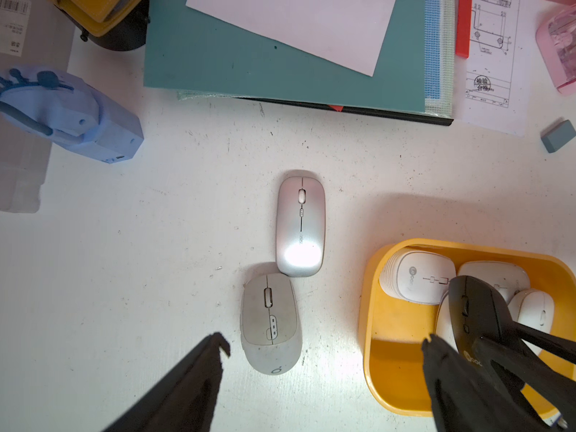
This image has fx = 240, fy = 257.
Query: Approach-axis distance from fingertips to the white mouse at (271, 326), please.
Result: 11.4 cm in the pointing direction.
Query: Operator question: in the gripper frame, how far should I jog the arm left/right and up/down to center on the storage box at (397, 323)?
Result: The alignment correction needed for the storage box at (397, 323) in the gripper's frame is 9.5 cm to the right and 16.7 cm down.
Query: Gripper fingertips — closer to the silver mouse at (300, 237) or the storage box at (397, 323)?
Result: My pick is the silver mouse.
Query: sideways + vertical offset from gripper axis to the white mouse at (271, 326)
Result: The gripper should go 5.3 cm to the left and 12.5 cm down.
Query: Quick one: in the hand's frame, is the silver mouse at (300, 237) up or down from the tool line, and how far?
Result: You'd move 5.8 cm down.
